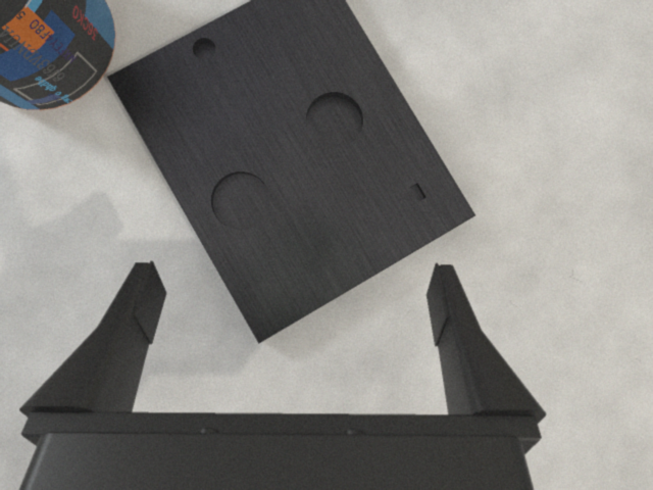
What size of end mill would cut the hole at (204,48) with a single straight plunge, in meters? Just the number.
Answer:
0.011
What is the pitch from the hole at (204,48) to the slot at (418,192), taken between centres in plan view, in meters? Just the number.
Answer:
0.124
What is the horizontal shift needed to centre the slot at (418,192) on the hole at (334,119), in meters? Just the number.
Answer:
0.053
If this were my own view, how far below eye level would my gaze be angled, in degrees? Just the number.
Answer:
85
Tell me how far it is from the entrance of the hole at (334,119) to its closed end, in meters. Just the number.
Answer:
0.006
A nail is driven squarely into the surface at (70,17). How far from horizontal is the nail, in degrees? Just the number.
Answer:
0
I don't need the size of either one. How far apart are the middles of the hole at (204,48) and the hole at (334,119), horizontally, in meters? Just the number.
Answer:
0.072
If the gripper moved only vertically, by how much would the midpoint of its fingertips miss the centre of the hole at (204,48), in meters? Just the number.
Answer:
0.120
